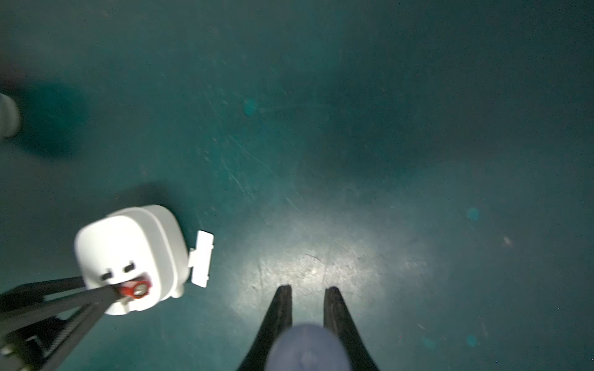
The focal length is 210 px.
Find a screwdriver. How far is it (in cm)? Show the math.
Location: (307, 350)
Edges: (271, 347), (343, 347)
Size in the image = 343 - 271 = 72 px
Real size ~ 2.0 cm
Distance from the camera = focal length * real size / size in the image = 210 * 2.0 / 72 = 5.8 cm
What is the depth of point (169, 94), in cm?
22.0
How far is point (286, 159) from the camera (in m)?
0.201
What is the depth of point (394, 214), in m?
0.186
